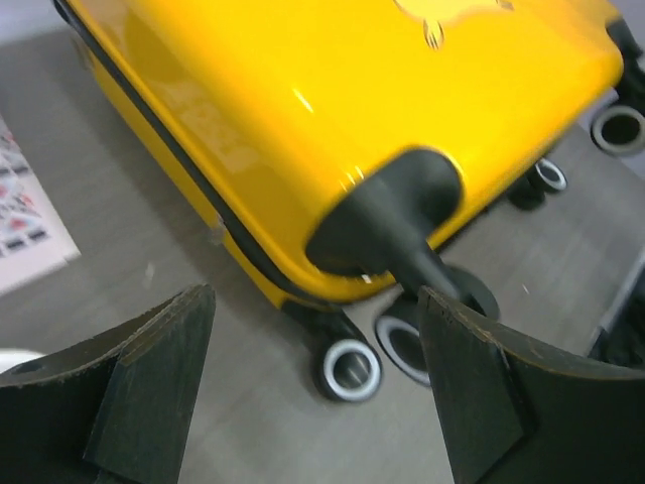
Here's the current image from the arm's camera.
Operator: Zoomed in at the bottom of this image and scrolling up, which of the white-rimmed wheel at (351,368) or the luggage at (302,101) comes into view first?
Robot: The white-rimmed wheel.
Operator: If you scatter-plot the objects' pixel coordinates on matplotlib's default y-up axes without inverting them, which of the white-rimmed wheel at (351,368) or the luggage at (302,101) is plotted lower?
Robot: The luggage.
